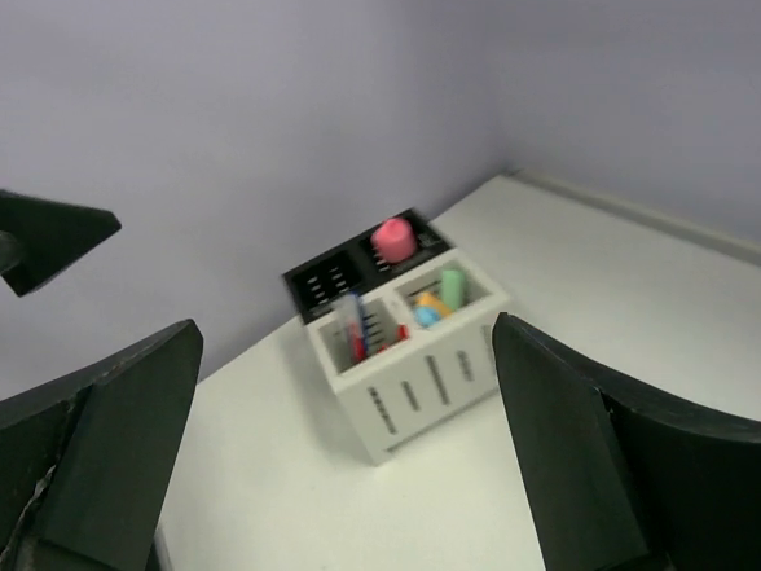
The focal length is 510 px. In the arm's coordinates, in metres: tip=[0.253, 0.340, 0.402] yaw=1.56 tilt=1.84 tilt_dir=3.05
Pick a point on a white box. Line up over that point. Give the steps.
White box: at (431, 376)
Going straight down, the gripper lands: below the image
Gap right in the image ≈ -0.018 m
Gap up in the image ≈ 0.236 m
Image right, in the arm's axes = (cos(yaw), sin(yaw)) = (cos(1.56), sin(1.56)) = (0.011, 1.000)
Image up, in the arm's axes = (-sin(yaw), cos(yaw)) = (-1.000, 0.011)
Move = gap right × image right + gap up × image up = -0.018 × (0.011, 1.000) + 0.236 × (-1.000, 0.011) = (-0.236, -0.015) m
New position = tip + move = (0.253, 0.340) + (-0.236, -0.015) = (0.017, 0.325) m
Distance to move = √((-0.236)² + (-0.015)²) = 0.236 m
Lined up already (within 0.02 m)? 0.236 ≥ 0.02, so no
